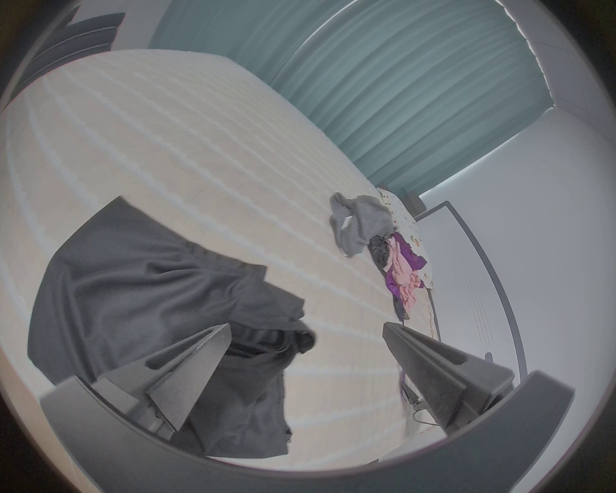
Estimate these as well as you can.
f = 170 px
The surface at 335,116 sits 1134 millimetres from the camera.
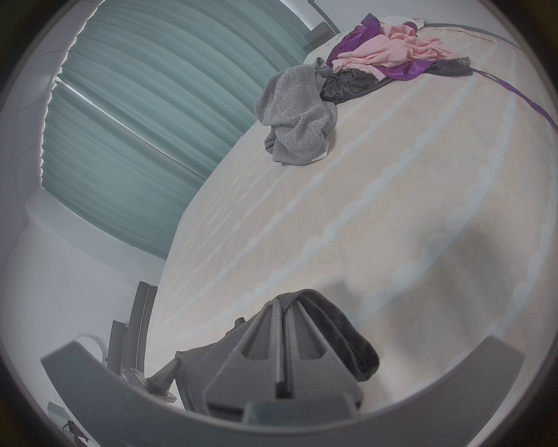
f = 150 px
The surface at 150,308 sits 1496 millimetres from the camera.
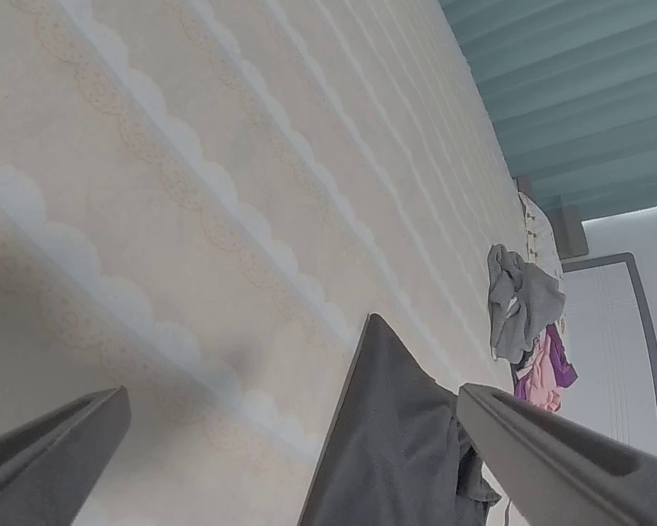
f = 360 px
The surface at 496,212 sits 826 millimetres from the camera.
